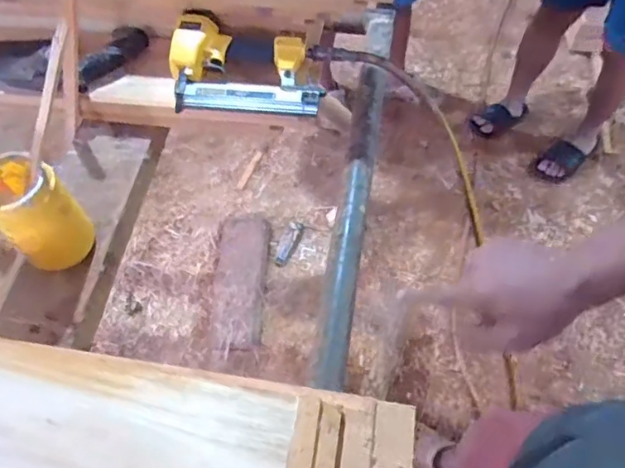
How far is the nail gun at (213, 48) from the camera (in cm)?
78.7
